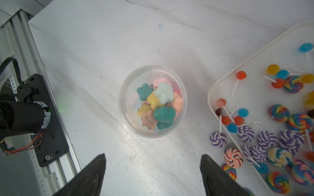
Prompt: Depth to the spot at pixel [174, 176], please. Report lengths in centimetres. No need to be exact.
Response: approximately 20 centimetres

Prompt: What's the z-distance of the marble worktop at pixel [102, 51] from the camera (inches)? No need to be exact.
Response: approximately 10 inches

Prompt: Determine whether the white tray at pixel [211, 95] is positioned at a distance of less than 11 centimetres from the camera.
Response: nope

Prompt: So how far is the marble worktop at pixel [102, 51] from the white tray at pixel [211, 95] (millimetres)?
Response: approximately 252 millimetres

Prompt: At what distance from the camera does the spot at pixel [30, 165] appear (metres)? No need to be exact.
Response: approximately 0.25 metres

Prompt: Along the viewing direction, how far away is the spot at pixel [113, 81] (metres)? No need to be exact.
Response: approximately 0.24 metres

